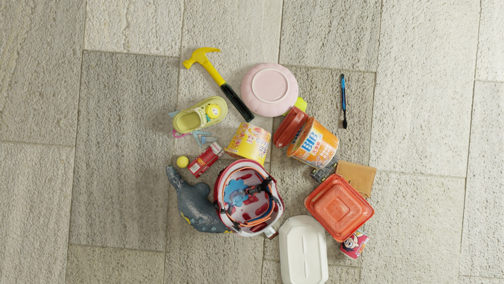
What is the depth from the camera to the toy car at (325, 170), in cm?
121.2
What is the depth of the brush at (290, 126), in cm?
118.1
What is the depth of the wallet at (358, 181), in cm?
121.5
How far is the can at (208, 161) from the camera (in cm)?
120.4
